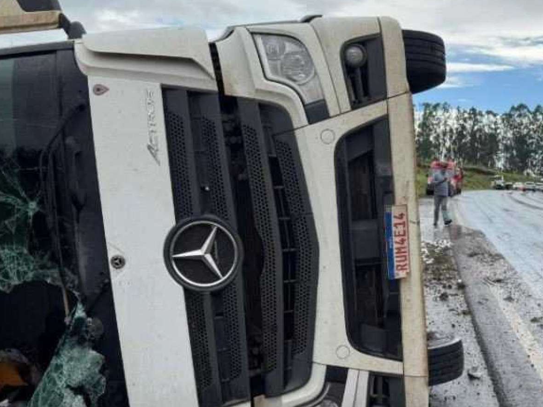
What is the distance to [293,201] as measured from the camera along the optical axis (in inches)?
112

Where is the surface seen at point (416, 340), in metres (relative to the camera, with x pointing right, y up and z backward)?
(0.67, -0.63, -2.92)

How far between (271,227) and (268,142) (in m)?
0.37

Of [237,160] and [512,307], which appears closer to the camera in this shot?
[237,160]

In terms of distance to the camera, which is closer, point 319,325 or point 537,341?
point 319,325

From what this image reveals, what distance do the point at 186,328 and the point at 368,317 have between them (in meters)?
0.82

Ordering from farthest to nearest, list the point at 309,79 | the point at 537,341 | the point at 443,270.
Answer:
the point at 443,270 → the point at 537,341 → the point at 309,79

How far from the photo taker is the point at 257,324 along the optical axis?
2.93 m

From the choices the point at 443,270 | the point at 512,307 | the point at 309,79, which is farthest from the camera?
the point at 443,270

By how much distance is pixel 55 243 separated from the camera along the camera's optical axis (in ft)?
9.78

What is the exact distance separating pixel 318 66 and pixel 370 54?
24 cm

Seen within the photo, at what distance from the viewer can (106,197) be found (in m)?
2.83

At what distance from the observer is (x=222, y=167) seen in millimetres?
2835

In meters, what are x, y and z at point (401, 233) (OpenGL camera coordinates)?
(0.59, -0.14, -2.88)

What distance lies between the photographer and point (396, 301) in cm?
291

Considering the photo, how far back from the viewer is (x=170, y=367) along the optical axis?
2.87 meters

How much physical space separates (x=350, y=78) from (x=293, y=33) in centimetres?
31

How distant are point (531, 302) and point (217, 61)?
4738 millimetres

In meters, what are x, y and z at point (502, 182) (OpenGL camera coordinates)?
(23.80, 2.26, -64.47)

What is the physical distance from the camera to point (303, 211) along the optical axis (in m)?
2.83

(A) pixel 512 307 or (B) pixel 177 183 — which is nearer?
(B) pixel 177 183

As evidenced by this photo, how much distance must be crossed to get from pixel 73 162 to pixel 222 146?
2.08 feet

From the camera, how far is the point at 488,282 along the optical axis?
7.42 metres
